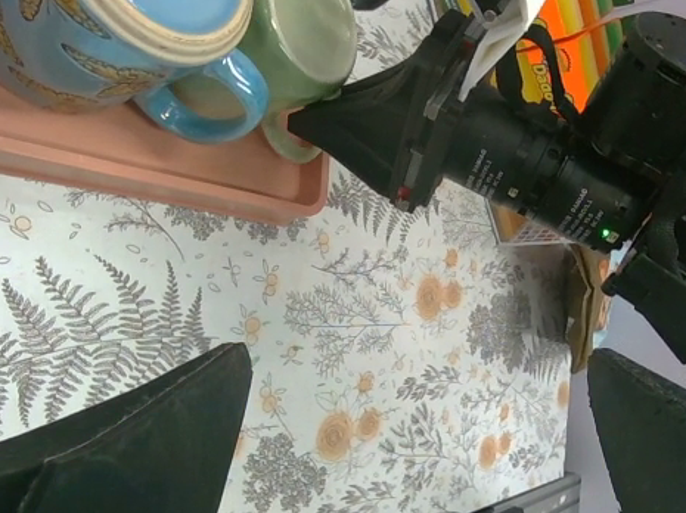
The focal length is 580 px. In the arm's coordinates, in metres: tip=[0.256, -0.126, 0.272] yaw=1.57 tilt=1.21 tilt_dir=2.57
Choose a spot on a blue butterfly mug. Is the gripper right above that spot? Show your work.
Blue butterfly mug: pixel (84, 18)
Going straight down, the gripper lands at: (17, 329)
Gap right in the picture ~ -0.023 m (as if seen from straight overhead; perspective puts the point's pixel right of the landing spot)
Gap up in the picture ~ 0.118 m
Picture right, in the arm's axes = (cos(yaw), sin(yaw)) = (cos(1.57), sin(1.57)) = (0.001, 1.000)
Picture up, in the arm's axes = (-sin(yaw), cos(yaw)) = (-1.000, 0.001)
Move = gap right * picture right + gap up * picture up = -0.023 * (0.001, 1.000) + 0.118 * (-1.000, 0.001) = (-0.118, -0.023) m
New position = tip + move = (0.256, -0.126) + (-0.118, -0.023) = (0.138, -0.149) m
Distance to move = sqrt((-0.118)**2 + (-0.023)**2) = 0.120 m
Lined up (within 0.02 m)? 0.120 >= 0.02, so no
